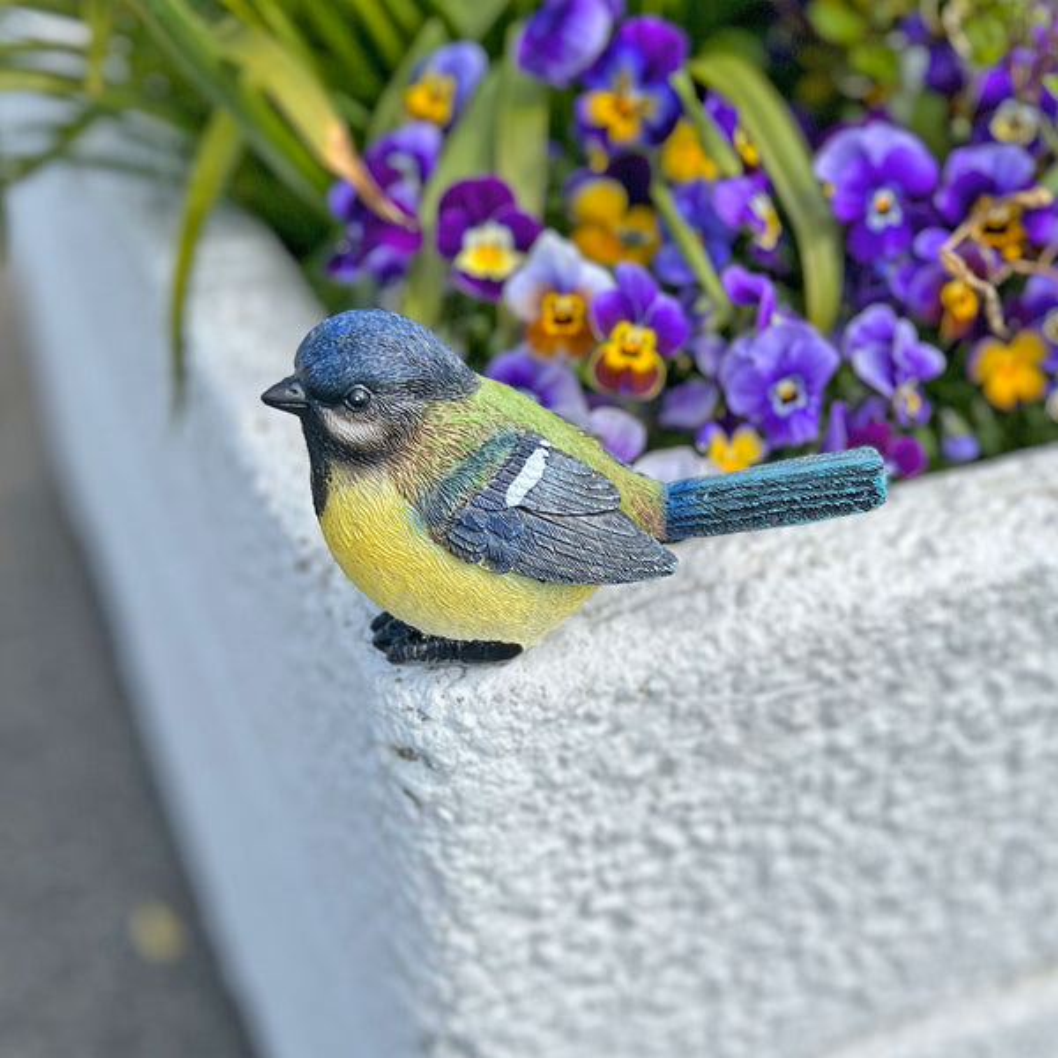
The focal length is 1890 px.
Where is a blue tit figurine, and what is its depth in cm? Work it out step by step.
Pixel: (499, 496)
Endpoints: (267, 401), (875, 506)
Size in the image = √((875 - 267)² + (506 - 401)²) = 617 px
True size ≈ 13.0 cm
Depth = focal length × true size / size in the image = 1890 × 13.0 / 617 = 39.8 cm
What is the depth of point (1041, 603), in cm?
46.6
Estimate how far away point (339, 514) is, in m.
0.40
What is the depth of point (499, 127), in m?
0.56
